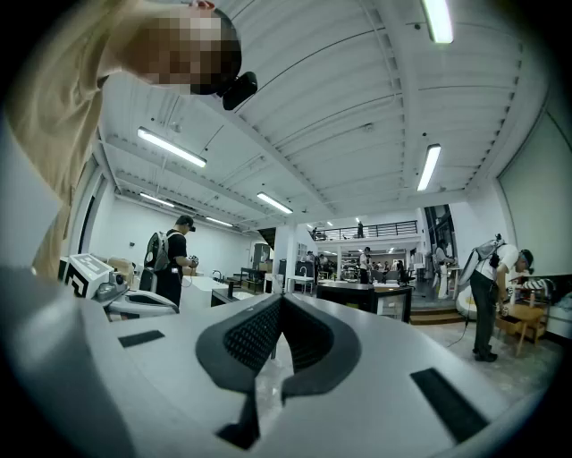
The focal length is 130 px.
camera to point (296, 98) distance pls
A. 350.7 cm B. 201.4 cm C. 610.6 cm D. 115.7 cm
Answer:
D.
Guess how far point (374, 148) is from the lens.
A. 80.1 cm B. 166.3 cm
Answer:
B.
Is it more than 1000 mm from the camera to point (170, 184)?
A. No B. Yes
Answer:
B.
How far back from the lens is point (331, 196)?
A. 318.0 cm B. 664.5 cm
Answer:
A.
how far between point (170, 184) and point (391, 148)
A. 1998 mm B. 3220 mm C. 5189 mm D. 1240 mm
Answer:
C.
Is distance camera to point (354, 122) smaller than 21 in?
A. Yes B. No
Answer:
B.
